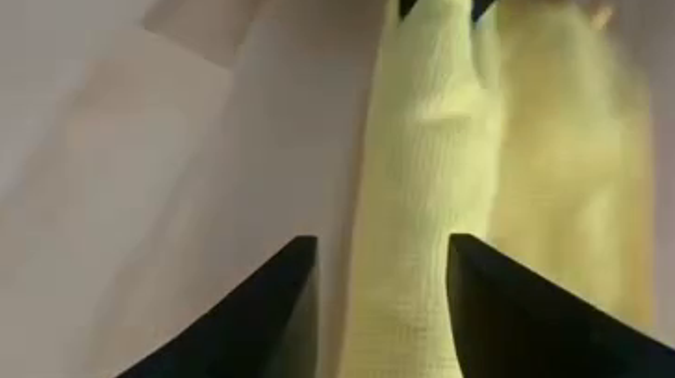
- the yellow towel seen at [510, 156] distance (gripper tips) (cm): 8.1
